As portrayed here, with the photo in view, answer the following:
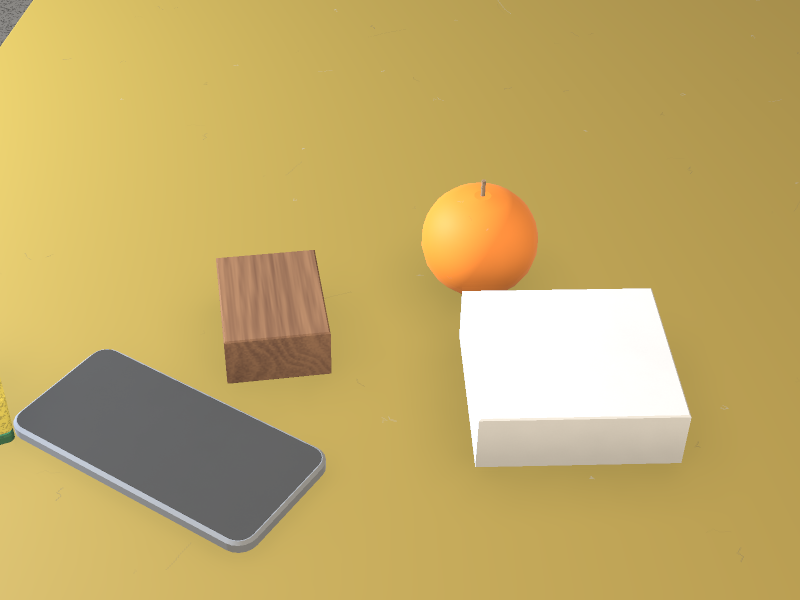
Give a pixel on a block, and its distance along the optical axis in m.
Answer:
(273,316), 0.700 m

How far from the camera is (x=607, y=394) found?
25.65 inches

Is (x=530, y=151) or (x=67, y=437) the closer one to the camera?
(x=67, y=437)

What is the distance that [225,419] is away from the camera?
2.197ft

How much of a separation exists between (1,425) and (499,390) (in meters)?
0.252

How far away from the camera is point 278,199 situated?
0.838 metres

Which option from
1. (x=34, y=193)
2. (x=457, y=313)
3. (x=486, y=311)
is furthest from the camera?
(x=34, y=193)

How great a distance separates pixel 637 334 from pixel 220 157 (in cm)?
33.0

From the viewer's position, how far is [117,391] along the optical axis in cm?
68.4

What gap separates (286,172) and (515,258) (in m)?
0.202

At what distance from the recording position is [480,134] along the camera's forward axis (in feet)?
2.962

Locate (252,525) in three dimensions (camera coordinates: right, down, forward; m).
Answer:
(-0.070, 0.107, 0.615)

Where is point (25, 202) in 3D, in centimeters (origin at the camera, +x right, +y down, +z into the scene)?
(-24.0, -6.2, 83.0)

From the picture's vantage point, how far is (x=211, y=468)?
64.3cm

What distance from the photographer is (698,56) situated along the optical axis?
99.5 cm

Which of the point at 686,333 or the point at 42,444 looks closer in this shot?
the point at 42,444

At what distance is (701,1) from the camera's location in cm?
106.8

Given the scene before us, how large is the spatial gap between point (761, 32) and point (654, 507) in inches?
20.66
